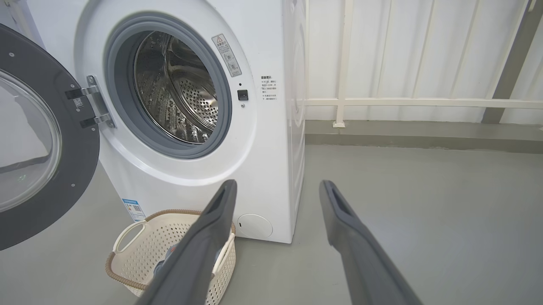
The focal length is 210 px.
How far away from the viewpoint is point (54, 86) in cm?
42.7

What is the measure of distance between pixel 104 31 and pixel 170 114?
0.259 metres

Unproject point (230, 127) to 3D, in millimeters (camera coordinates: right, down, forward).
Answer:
(-90, -53, 480)

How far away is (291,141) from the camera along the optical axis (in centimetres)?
49.2

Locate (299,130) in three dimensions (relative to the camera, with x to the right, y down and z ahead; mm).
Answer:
(89, -62, 650)

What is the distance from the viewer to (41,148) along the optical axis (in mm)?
431

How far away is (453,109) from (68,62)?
1632 mm

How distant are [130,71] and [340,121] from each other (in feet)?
3.387

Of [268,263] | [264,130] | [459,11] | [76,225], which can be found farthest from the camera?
[459,11]

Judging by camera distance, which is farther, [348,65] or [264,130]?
[348,65]

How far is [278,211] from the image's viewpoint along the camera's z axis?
0.540 metres

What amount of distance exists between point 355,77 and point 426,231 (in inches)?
32.69

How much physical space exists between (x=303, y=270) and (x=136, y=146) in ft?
1.819

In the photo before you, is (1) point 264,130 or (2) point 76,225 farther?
(2) point 76,225

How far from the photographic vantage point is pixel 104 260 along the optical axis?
0.620 meters

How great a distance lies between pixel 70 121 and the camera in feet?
1.501

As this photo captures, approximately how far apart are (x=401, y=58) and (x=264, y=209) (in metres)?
1.037

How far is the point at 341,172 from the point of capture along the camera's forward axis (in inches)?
37.19

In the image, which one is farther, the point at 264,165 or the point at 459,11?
the point at 459,11

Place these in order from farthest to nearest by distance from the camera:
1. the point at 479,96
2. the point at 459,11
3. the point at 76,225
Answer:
the point at 479,96
the point at 459,11
the point at 76,225

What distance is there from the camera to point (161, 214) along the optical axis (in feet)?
1.966

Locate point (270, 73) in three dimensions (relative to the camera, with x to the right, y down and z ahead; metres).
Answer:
(0.001, -0.141, 0.387)

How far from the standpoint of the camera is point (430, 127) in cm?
113.7
